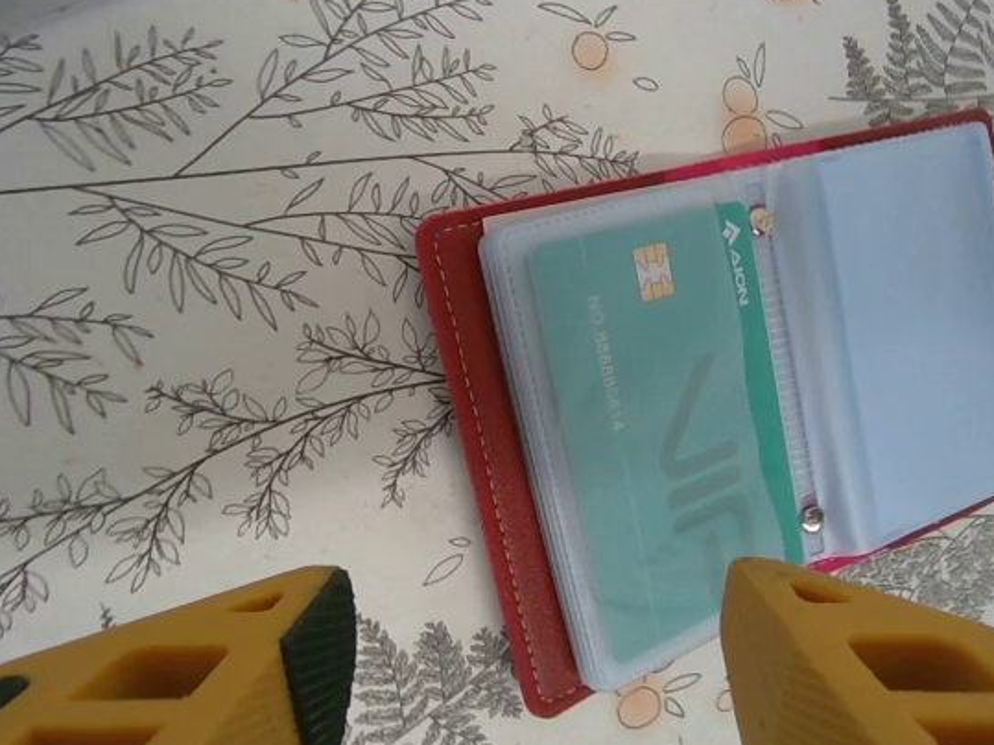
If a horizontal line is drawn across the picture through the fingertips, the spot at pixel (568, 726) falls below it.
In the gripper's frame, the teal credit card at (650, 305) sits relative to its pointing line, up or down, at 1.2 cm up.
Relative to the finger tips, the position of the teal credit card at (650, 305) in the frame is higher.
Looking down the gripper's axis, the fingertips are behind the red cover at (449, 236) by 5.9 cm.
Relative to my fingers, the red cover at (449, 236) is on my left.
